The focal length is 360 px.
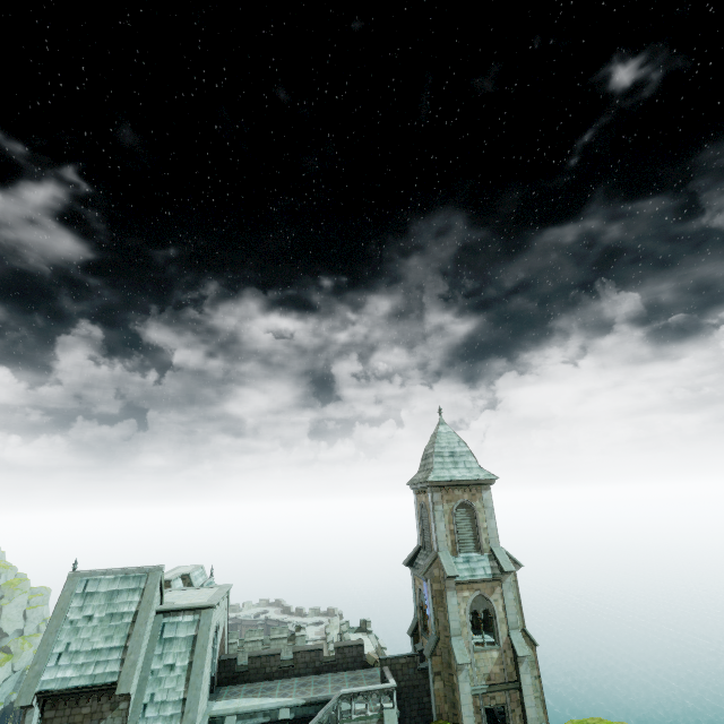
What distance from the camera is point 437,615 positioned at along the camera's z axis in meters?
24.8

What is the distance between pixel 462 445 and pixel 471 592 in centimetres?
1045

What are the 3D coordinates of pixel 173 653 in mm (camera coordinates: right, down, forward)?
(-11536, 17841, 22172)

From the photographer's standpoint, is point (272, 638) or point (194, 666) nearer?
point (194, 666)

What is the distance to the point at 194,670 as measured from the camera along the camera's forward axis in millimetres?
21594

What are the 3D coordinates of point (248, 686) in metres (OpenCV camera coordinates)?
(-8.15, 23.22, 25.94)

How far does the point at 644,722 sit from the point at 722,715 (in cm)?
1482

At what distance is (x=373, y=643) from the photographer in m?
43.3

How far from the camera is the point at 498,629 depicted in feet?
79.7

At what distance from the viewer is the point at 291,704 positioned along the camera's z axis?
2320cm

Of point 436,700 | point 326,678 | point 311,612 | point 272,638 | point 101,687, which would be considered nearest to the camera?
point 101,687

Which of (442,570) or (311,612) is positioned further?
(311,612)

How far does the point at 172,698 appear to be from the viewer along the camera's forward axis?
2077cm

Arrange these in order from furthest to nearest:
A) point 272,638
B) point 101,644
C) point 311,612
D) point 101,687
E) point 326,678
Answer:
point 311,612
point 272,638
point 326,678
point 101,644
point 101,687

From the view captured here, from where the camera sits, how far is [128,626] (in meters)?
21.7

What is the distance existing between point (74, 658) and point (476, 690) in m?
23.9

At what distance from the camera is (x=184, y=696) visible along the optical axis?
68.5 feet

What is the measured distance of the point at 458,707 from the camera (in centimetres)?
2247

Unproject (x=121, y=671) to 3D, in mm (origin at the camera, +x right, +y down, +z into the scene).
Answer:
(-13406, 17254, 20188)

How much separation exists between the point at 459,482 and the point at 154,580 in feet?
72.3

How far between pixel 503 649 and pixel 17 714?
267 ft

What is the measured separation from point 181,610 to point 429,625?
16820 millimetres
